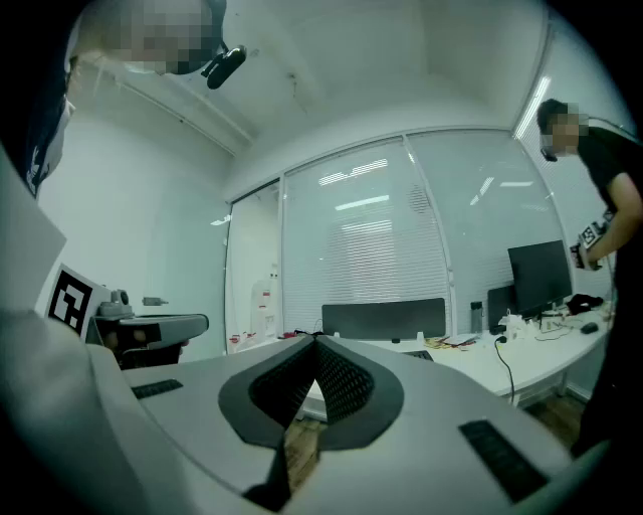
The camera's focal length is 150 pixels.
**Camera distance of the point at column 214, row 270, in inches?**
That's 63.9 inches.

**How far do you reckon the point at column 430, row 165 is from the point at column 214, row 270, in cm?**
I get 239.0 centimeters.

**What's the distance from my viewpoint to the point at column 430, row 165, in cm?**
That's 91.2 centimeters.

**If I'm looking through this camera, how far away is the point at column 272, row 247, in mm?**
Roughly 1460 millimeters.

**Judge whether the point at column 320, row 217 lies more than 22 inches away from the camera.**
Yep

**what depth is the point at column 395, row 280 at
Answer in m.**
Somewhere near 0.927 meters.

